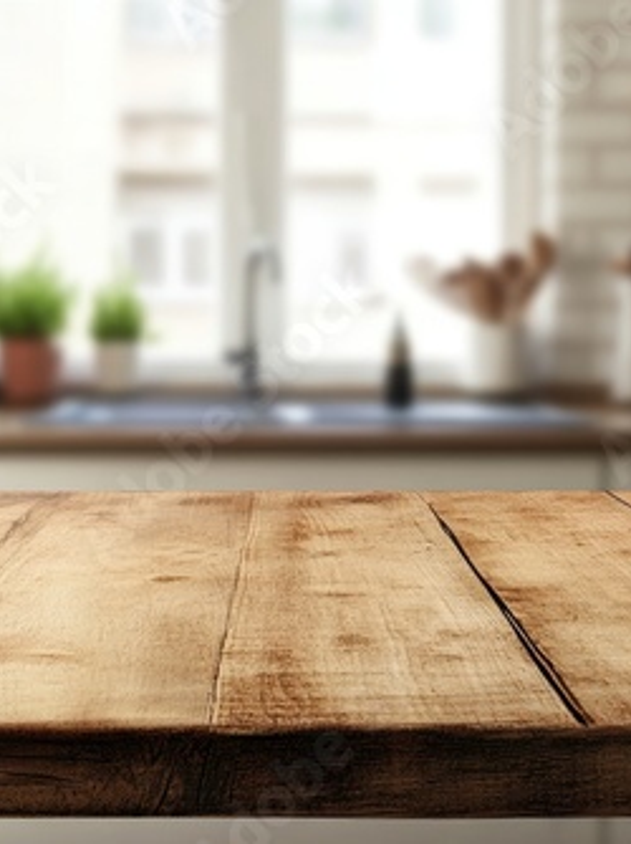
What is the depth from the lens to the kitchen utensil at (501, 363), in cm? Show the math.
Edge pixels: (496, 324), (496, 396)
True span parallel to the image plane ≈ 15.7 cm
Span in pixels = 396 − 324 = 72 px
Focal length ≈ 1580 px
Distance = focal length × true span ÷ span in pixels = 1580 × 15.7 ÷ 72 = 344.5 cm
